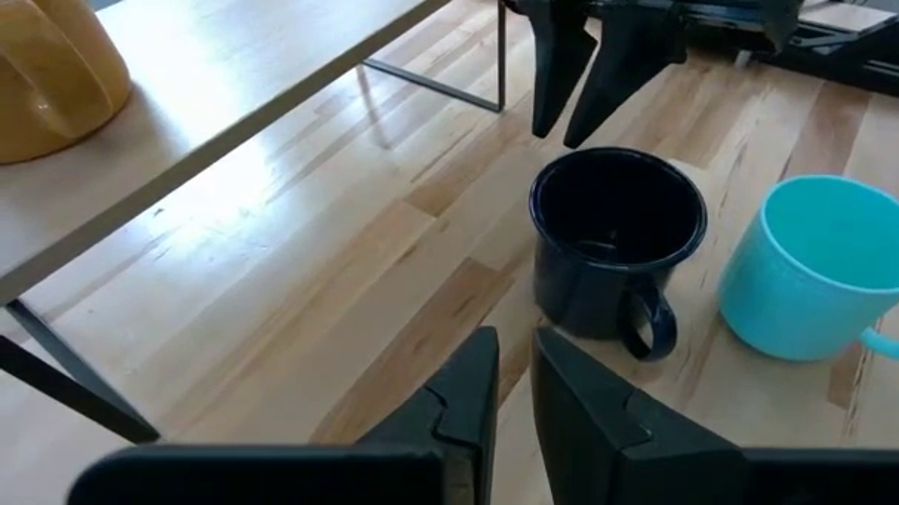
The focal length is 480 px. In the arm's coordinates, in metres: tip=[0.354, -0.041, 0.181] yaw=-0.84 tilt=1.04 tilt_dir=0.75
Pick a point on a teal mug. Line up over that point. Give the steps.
Teal mug: at (834, 256)
Spot straight below the gripper: below the picture
Error right in the picture ≈ 0.217 m
Error up in the picture ≈ 0.146 m
Picture right, in the arm's axes = (cos(yaw), sin(yaw)) = (cos(-0.84), sin(-0.84)) = (0.667, -0.745)
Picture up, in the arm's axes = (-sin(yaw), cos(yaw)) = (0.745, 0.667)
Move = error right * picture right + error up * picture up = 0.217 * (0.667, -0.745) + 0.146 * (0.745, 0.667) = (0.254, -0.064) m
Goal = tip + move = (0.354, -0.041) + (0.254, -0.064) = (0.608, -0.105) m
Distance to move = sqrt(0.254^2 + (-0.064)^2) = 0.262 m
Lined up to begin with (within 0.02 m)? 0.262 >= 0.02, so no
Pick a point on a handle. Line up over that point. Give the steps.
Handle: at (74, 102)
Spot straight below the gripper: below the picture
Error right in the picture ≈ -0.186 m
Error up in the picture ≈ 0.132 m
Picture right, in the arm's axes = (cos(yaw), sin(yaw)) = (cos(-0.84), sin(-0.84)) = (0.667, -0.745)
Picture up, in the arm's axes = (-sin(yaw), cos(yaw)) = (0.745, 0.667)
Move = error right * picture right + error up * picture up = -0.186 * (0.667, -0.745) + 0.132 * (0.745, 0.667) = (-0.026, 0.227) m
Goal = tip + move = (0.354, -0.041) + (-0.026, 0.227) = (0.328, 0.186) m
Distance to move = sqrt((-0.026)^2 + 0.227^2) = 0.228 m
Lined up to begin with (within 0.02 m)? 0.228 >= 0.02, so no
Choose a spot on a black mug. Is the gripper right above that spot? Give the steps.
Black mug: at (616, 205)
Spot straight below the gripper: below the picture
Error right in the picture ≈ 0.084 m
Error up in the picture ≈ 0.197 m
Picture right, in the arm's axes = (cos(yaw), sin(yaw)) = (cos(-0.84), sin(-0.84)) = (0.667, -0.745)
Picture up, in the arm's axes = (-sin(yaw), cos(yaw)) = (0.745, 0.667)
Move = error right * picture right + error up * picture up = 0.084 * (0.667, -0.745) + 0.197 * (0.745, 0.667) = (0.203, 0.069) m
Goal = tip + move = (0.354, -0.041) + (0.203, 0.069) = (0.557, 0.028) m
Distance to move = sqrt(0.203^2 + 0.069^2) = 0.214 m
Lined up (within 0.02 m)? 0.214 >= 0.02, so no
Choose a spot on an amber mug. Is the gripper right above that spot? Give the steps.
Amber mug: at (64, 71)
Spot straight below the gripper: below the picture
Error right in the picture ≈ -0.182 m
Error up in the picture ≈ 0.134 m
Picture right, in the arm's axes = (cos(yaw), sin(yaw)) = (cos(-0.84), sin(-0.84)) = (0.667, -0.745)
Picture up, in the arm's axes = (-sin(yaw), cos(yaw)) = (0.745, 0.667)
Move = error right * picture right + error up * picture up = -0.182 * (0.667, -0.745) + 0.134 * (0.745, 0.667) = (-0.022, 0.225) m
Goal = tip + move = (0.354, -0.041) + (-0.022, 0.225) = (0.332, 0.184) m
Distance to move = sqrt((-0.022)^2 + 0.225^2) = 0.226 m
Lined up (within 0.02 m)? 0.226 >= 0.02, so no
